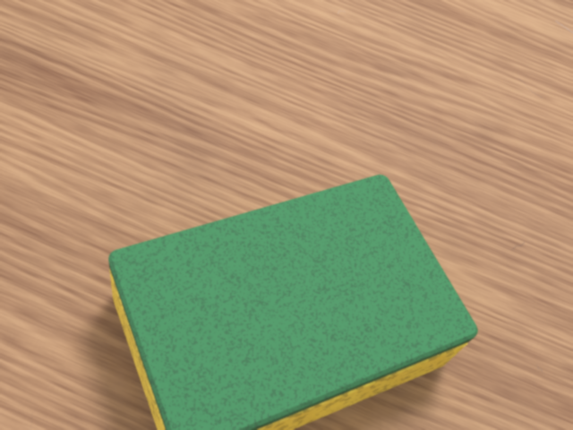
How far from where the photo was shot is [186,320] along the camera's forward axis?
0.638 feet

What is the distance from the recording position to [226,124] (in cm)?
27.4

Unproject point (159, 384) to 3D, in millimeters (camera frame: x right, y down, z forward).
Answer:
(-35, 47, 183)

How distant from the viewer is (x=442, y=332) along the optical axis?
20.6 centimetres

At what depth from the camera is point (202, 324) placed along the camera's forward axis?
19.5 cm

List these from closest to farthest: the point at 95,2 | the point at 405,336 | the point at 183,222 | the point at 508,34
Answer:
the point at 405,336, the point at 183,222, the point at 95,2, the point at 508,34

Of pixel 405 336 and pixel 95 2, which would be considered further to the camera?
pixel 95 2

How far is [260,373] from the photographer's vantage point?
7.47 inches

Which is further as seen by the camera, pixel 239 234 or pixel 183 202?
pixel 183 202

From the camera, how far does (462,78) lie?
1.024 ft

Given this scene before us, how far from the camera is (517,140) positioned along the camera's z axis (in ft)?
0.975

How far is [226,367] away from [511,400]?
0.346 feet

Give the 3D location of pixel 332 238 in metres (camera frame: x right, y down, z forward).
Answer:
(0.015, 0.008, 0.218)

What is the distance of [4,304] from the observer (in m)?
0.218

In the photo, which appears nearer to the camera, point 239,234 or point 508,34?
point 239,234

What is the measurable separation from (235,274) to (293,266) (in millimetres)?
19

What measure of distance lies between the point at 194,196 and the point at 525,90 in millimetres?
169

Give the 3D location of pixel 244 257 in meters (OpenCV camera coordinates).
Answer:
(-0.013, 0.013, 0.209)

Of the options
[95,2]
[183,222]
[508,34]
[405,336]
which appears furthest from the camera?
[508,34]

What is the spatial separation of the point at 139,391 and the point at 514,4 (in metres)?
0.271

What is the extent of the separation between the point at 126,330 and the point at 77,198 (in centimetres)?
6.1

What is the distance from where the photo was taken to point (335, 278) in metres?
0.210

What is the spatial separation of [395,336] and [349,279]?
0.023 meters
